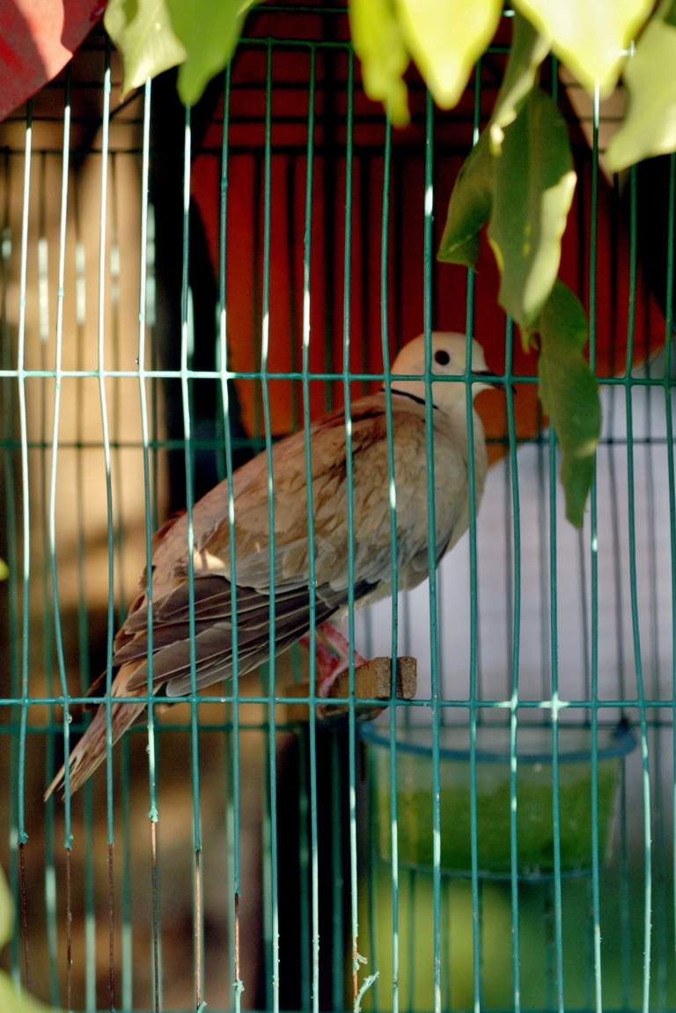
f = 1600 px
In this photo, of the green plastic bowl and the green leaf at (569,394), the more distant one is the green plastic bowl.
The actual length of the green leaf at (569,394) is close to 3.1 inches.
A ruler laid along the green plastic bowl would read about 5.4 inches.
